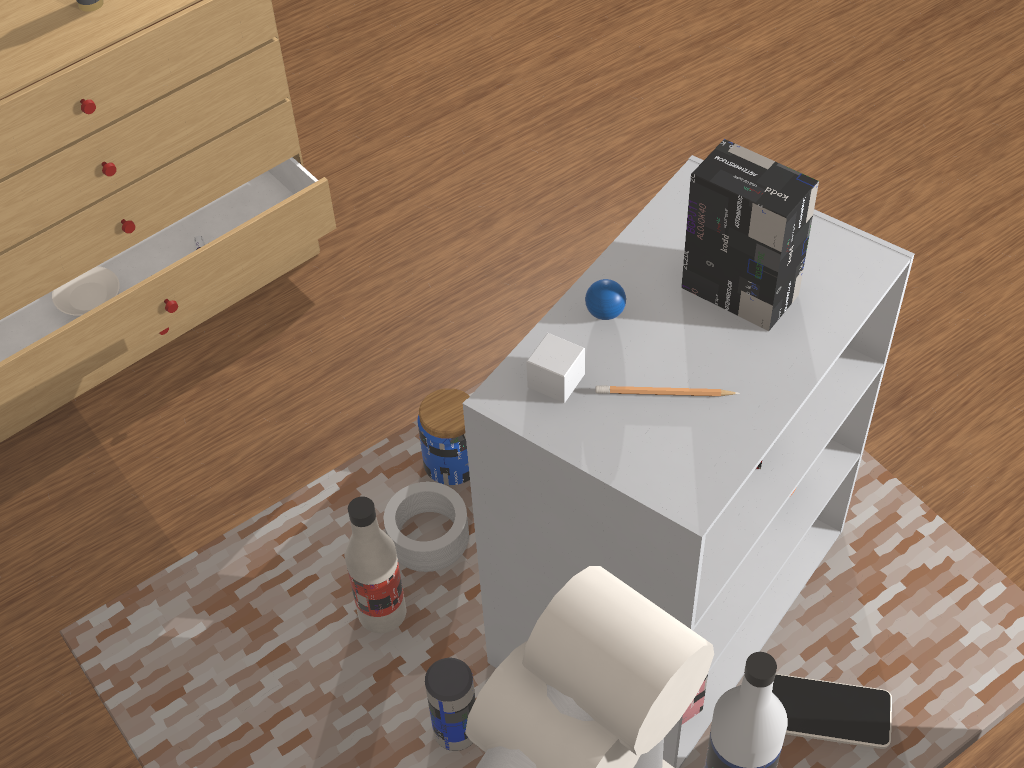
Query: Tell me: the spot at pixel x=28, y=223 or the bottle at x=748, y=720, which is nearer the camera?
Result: The bottle at x=748, y=720
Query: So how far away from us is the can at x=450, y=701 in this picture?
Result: 1.60 m
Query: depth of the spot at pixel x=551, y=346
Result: 1.36 m
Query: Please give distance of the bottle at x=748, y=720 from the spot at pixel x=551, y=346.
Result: 0.44 m
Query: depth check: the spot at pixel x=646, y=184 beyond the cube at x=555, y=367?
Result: Yes
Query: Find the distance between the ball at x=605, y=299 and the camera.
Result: 1.40 m
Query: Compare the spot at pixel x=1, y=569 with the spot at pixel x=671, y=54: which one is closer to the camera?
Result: The spot at pixel x=1, y=569
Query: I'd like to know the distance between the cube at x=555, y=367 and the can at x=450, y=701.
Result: 0.45 m
